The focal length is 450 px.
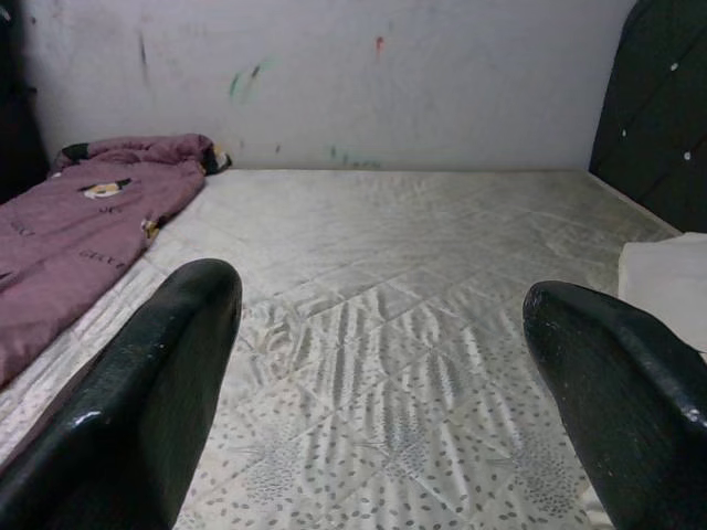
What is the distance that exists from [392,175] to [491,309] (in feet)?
2.48

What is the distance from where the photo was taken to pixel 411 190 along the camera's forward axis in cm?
130.0

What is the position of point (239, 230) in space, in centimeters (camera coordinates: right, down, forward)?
(-27.3, -8.2, 105.6)

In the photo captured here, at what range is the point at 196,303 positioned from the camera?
0.259 feet

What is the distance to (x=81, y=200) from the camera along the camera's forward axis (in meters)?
1.15

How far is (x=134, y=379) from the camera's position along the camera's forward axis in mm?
60

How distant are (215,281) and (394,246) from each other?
0.90 metres

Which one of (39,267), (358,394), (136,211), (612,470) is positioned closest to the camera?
(612,470)

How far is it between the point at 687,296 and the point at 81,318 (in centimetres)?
90.7

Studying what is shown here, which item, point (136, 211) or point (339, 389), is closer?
point (339, 389)

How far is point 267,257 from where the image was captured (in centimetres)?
93.1

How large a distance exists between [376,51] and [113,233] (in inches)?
35.00

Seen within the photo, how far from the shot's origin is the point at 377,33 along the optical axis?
1.31 metres

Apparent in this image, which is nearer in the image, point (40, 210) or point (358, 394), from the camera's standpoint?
point (358, 394)

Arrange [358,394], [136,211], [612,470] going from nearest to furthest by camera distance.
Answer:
1. [612,470]
2. [358,394]
3. [136,211]

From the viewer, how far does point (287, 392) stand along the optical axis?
1.960ft

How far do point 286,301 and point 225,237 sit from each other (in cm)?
31.5

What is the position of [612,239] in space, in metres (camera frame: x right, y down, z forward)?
(0.584, -0.060, 1.015)

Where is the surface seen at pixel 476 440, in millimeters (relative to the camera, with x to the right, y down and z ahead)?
(143, 206, 529)

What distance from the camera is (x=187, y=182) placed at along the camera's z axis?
126.6cm

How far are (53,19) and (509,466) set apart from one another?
1.63 meters

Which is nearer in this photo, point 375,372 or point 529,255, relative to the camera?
point 375,372

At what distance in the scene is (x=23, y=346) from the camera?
652 mm
